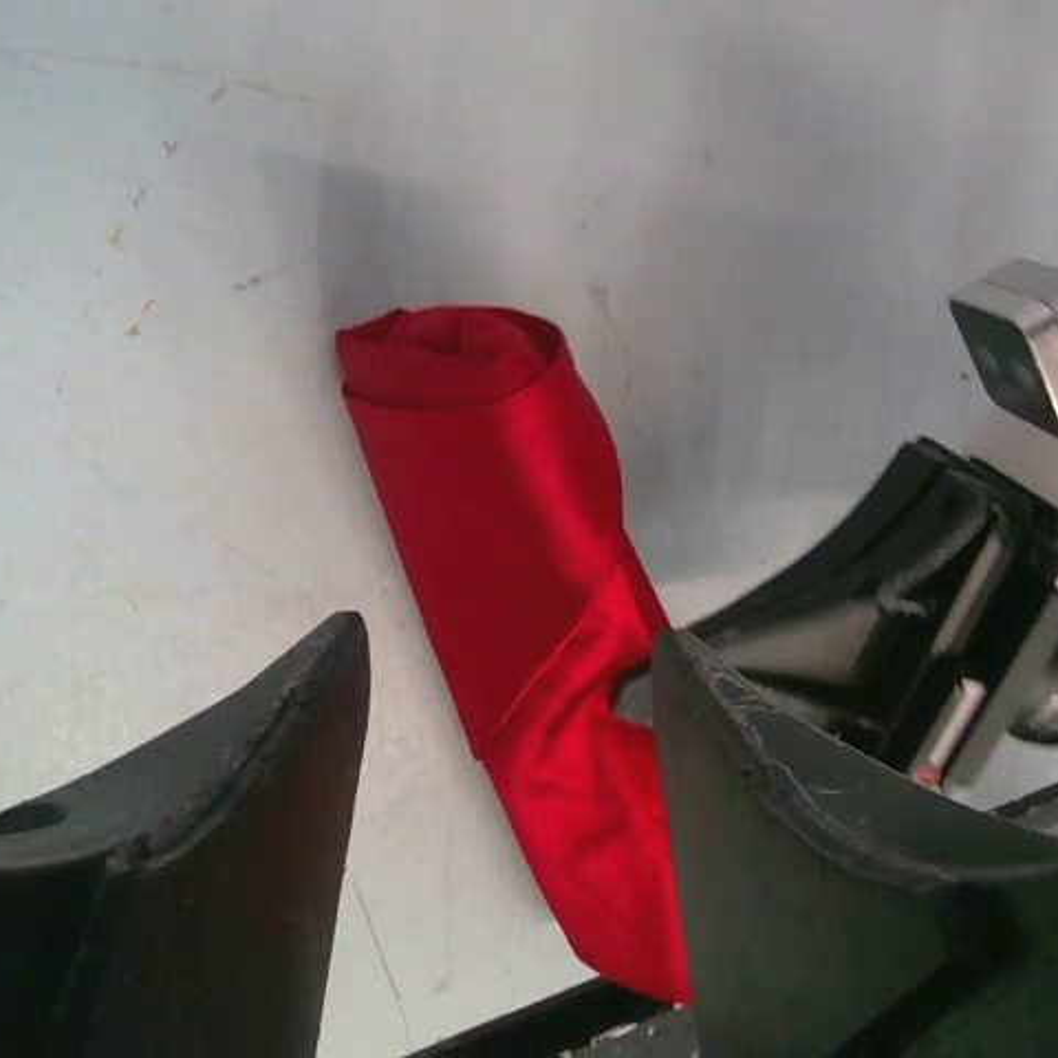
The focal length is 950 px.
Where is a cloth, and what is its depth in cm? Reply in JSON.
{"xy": [488, 446], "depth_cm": 24.8}
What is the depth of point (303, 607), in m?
0.281
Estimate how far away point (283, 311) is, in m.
0.262
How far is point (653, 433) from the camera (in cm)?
35.1
